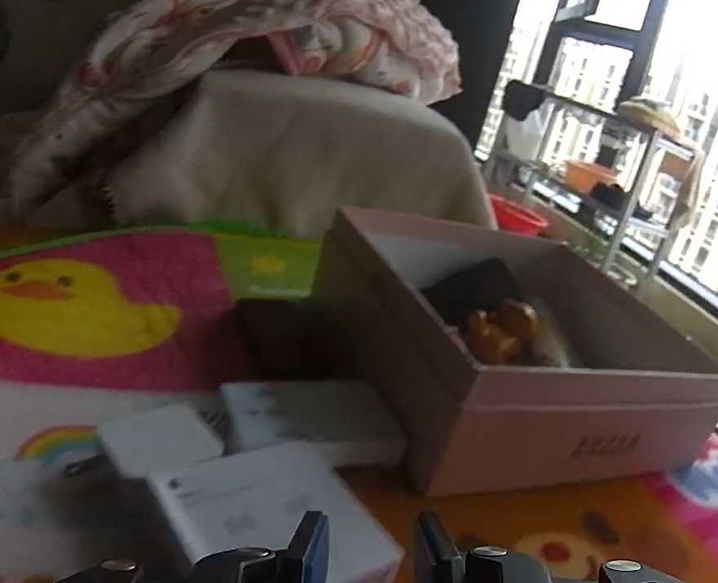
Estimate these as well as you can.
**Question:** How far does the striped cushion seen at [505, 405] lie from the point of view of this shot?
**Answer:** I can't find the striped cushion in this picture.

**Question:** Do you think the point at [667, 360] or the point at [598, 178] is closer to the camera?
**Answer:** The point at [667, 360]

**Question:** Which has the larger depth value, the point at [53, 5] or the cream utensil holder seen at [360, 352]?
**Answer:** I can't find the cream utensil holder in this picture.

